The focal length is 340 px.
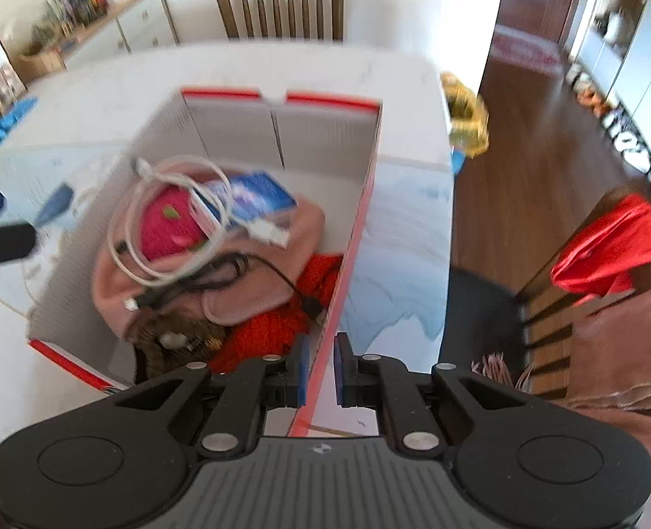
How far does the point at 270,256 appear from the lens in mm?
255

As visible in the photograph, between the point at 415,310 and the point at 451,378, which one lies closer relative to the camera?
the point at 451,378

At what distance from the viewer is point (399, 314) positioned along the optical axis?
0.289 m

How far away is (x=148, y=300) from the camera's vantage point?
8.29 inches

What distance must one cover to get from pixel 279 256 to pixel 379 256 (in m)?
0.100

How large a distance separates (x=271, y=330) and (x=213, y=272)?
6.0 cm

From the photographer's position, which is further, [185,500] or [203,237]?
[203,237]

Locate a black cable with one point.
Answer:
(233, 270)

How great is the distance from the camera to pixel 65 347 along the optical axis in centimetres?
21.3

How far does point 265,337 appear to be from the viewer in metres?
0.243

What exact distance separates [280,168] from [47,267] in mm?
318

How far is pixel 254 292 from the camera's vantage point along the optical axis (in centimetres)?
24.3

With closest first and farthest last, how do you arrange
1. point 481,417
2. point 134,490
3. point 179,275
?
point 134,490 → point 481,417 → point 179,275

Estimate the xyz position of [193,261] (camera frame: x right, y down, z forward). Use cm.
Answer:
(-9.3, -0.3, 22.6)

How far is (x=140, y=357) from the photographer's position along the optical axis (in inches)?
10.23

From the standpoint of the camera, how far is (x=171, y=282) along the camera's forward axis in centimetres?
21.9

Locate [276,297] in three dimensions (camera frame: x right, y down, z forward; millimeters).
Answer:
(-36, 24, 248)

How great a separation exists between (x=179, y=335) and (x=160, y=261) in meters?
0.057
